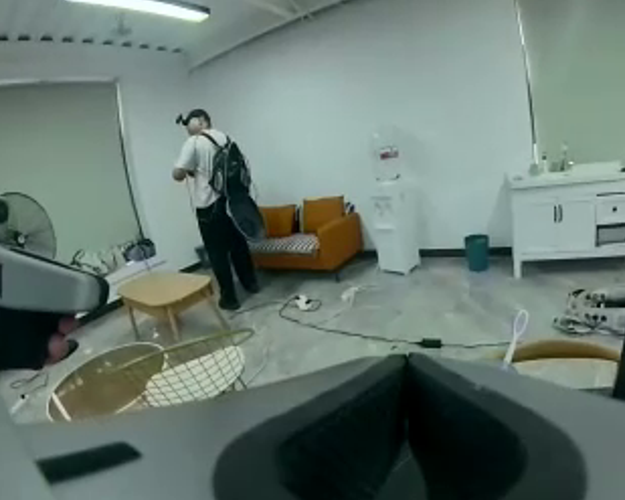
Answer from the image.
Input: Give the depth of the point at 514,284 relative to the camera. I need it in feet. Answer in JSON.
Output: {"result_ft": 6.3}
Input: Of the point at 158,92 and the point at 223,274, which is a longer way from the camera? Answer in JSON.
Output: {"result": "point at 158,92"}
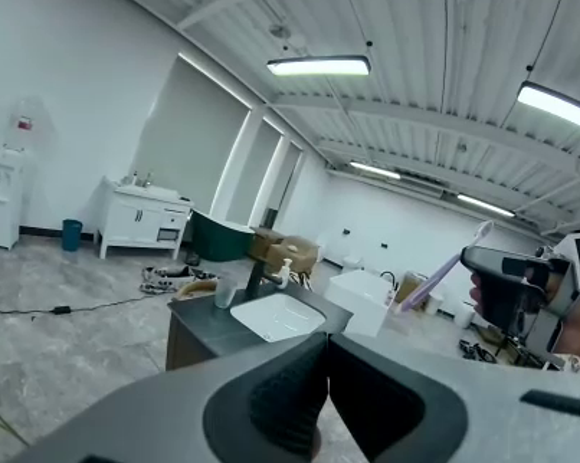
Input: Give the depth of the sink counter at 197,315 relative to the camera. I need it in feet. Answer in JSON.
Output: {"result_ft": 2.3}
Input: Of the point at 184,71 and the point at 258,217, which is a longer way from the camera? Answer in JSON.
Output: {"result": "point at 258,217"}
